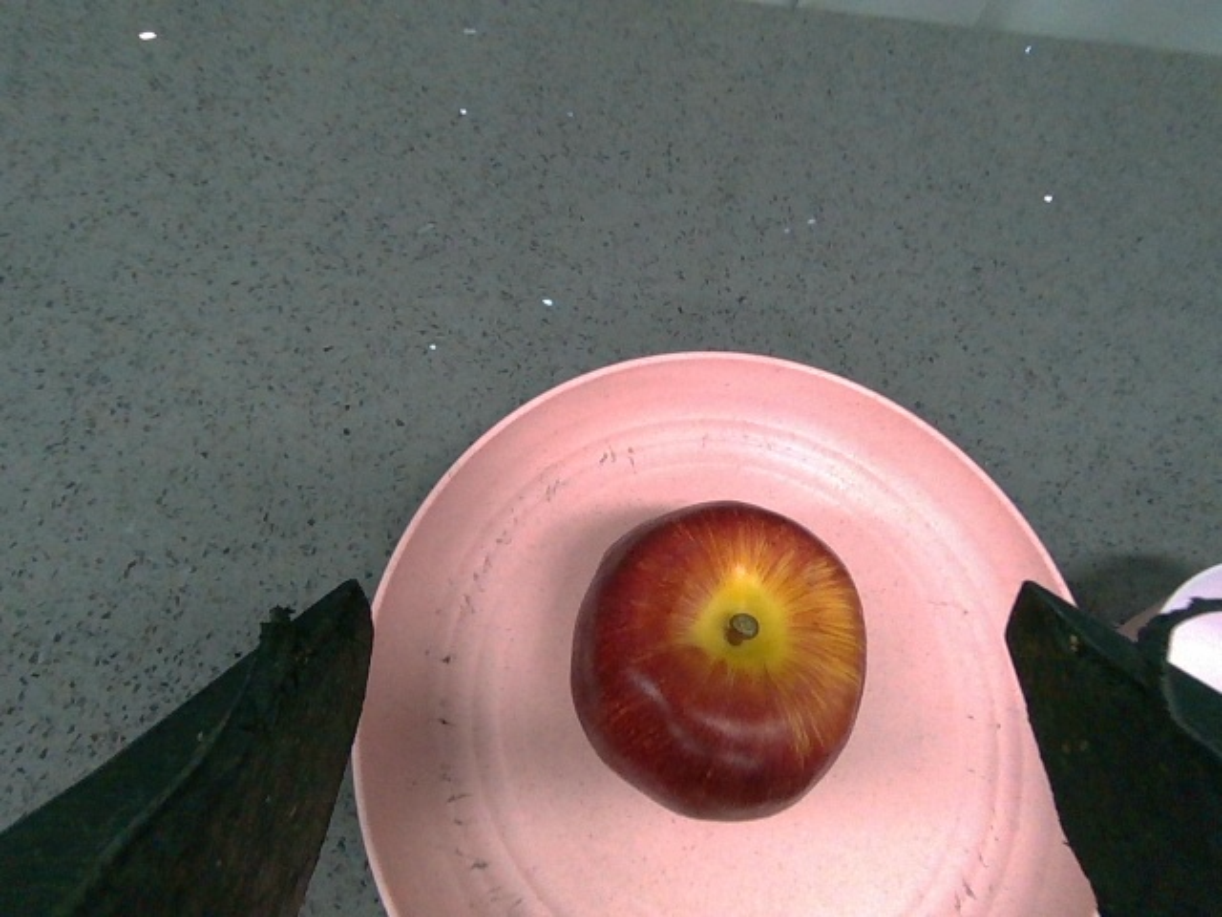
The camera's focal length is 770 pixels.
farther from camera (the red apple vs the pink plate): the pink plate
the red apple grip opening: 69 millimeters
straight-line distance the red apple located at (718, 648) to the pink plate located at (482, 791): 92 millimeters
